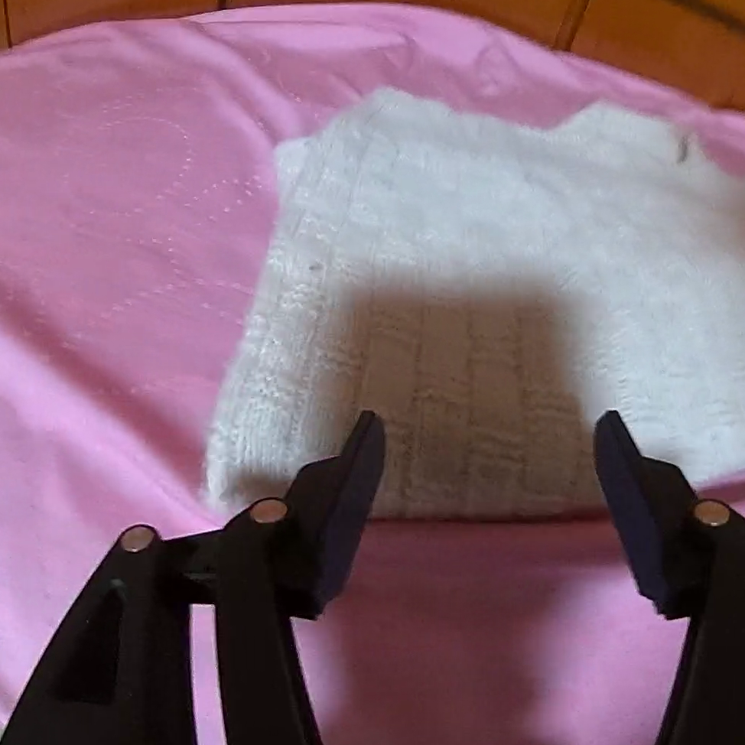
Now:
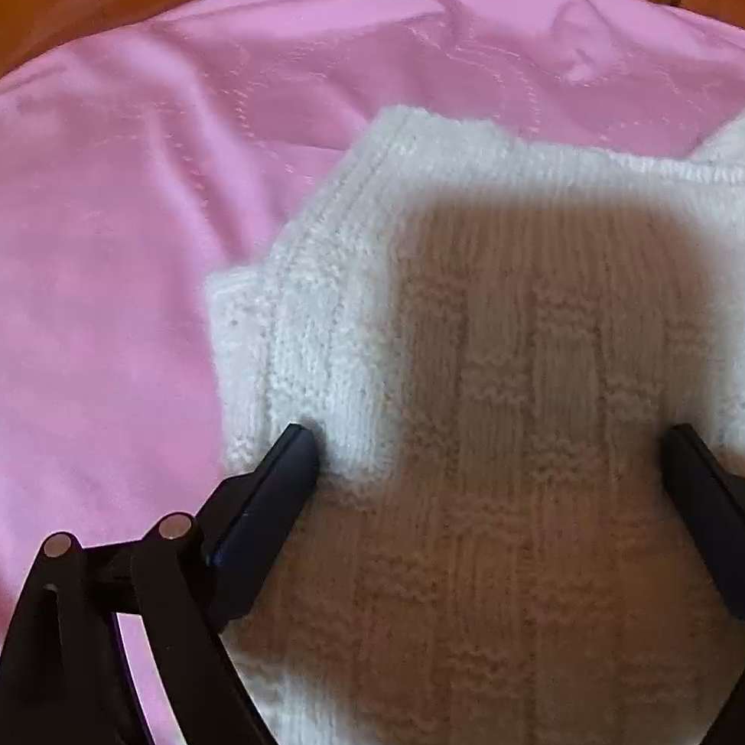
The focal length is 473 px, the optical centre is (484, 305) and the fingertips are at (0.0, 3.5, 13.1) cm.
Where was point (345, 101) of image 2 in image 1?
[347, 87]
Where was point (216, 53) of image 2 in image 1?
[247, 49]
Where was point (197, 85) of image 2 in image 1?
[243, 66]
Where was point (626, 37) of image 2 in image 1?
[525, 71]
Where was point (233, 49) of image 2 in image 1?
[259, 49]
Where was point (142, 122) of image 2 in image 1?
[201, 83]
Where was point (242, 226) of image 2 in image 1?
[289, 137]
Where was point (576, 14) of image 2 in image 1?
[493, 54]
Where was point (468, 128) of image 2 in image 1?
[427, 103]
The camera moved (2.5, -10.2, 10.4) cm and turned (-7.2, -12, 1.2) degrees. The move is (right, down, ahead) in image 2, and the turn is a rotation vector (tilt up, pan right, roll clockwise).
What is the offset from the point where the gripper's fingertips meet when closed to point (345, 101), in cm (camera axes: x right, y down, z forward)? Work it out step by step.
Match in image 1: (347, 87)
Lens distortion: too large to triangulate
Depth by eye ≈ 19.7 cm
Right of the camera ≈ -6.4 cm
Down from the camera ≈ -9.4 cm
From the fingertips = (right, down, depth) - fingertips = (-6.4, -9.4, 19.7) - (0.0, 3.5, 13.1) = (-6.4, -12.9, 6.6) cm
Would the fingertips close on that exact spot? no
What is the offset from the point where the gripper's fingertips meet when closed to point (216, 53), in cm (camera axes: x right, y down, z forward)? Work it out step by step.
Match in image 1: (247, 49)
Lens distortion: noticeable, but triangulation still works here
With the camera's turn undone = (247, 49) rotated by (7.2, 12, -1.2) degrees = (342, -4)
Parallax in x = 342 - 216 = 126 px
Pixels from centre = 342 - 484 = -142 px
Depth = (focal length × move right - pixels from centre × move ahead) / parallax = (473 × 2.5 - (-142) × 10.4) / 126 = (1182.5 - (-1476.8)) / 126 = 2659.3 / 126 = 21.1 cm
Right of the camera ≈ -15.4 cm
Down from the camera ≈ -14.5 cm
From the fingertips = (right, down, depth) - fingertips = (-15.4, -14.5, 21.1) - (0.0, 3.5, 13.1) = (-15.4, -18.0, 8.0) cm
Would the fingertips close on that exact spot? no
